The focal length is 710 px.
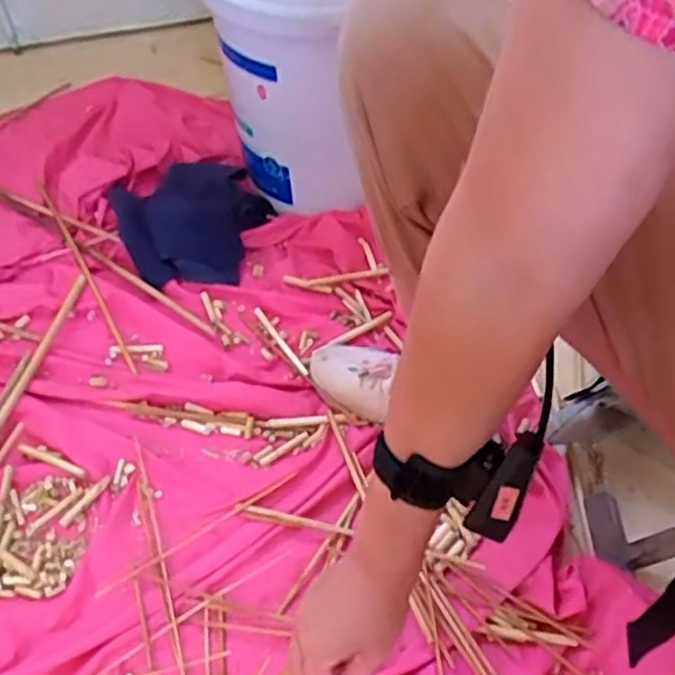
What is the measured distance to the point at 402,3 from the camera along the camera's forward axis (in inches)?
16.61

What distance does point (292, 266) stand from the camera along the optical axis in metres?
0.950

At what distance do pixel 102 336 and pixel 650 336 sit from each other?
2.166 ft

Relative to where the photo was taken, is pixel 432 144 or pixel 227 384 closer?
pixel 432 144

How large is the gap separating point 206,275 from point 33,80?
0.586 meters

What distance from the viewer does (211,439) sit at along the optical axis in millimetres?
785

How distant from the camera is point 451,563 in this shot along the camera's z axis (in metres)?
0.667

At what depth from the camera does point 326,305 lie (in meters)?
0.903

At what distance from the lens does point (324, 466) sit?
75.4 centimetres

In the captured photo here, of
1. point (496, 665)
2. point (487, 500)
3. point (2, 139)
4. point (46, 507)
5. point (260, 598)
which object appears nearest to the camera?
point (487, 500)

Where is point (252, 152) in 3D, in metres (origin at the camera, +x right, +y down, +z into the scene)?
(-0.109, -0.236, 0.980)

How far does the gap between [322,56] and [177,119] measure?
0.377 m

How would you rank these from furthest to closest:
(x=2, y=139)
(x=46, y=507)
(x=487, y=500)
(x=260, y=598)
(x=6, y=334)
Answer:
(x=2, y=139) → (x=6, y=334) → (x=46, y=507) → (x=260, y=598) → (x=487, y=500)

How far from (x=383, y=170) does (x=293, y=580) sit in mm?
403

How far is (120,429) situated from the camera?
0.798 meters

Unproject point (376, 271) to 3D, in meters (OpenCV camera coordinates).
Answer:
(0.053, -0.082, 0.940)

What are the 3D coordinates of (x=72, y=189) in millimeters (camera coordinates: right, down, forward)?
(-354, -191, 1010)

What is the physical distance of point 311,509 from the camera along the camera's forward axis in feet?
2.366

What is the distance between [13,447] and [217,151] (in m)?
0.517

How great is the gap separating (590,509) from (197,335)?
1.647 feet

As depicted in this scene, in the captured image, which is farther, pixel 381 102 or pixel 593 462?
pixel 593 462

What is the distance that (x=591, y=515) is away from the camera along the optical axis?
0.707 m

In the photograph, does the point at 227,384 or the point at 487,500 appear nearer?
the point at 487,500
